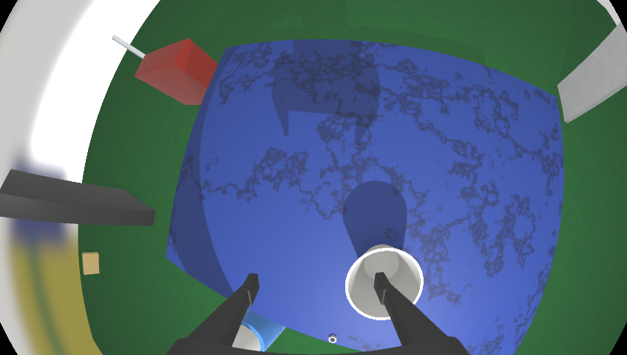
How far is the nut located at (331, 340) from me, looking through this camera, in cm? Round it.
29

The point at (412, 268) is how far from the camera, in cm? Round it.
22

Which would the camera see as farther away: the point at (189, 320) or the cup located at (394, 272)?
point at (189, 320)

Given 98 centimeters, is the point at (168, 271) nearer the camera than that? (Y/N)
N

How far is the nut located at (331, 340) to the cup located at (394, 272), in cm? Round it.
16

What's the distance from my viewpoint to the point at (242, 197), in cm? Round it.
37

